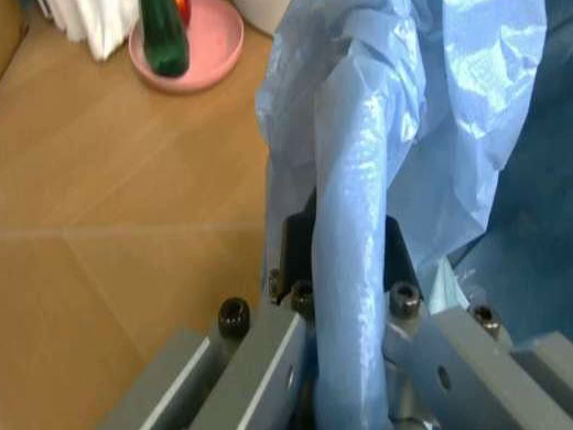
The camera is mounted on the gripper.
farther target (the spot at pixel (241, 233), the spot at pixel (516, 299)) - the spot at pixel (241, 233)
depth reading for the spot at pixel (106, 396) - 41.9 cm
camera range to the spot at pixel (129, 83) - 65.0 cm
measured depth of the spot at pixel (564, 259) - 20.6 cm
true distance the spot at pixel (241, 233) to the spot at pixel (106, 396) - 22.0 cm
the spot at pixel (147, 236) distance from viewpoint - 51.2 cm
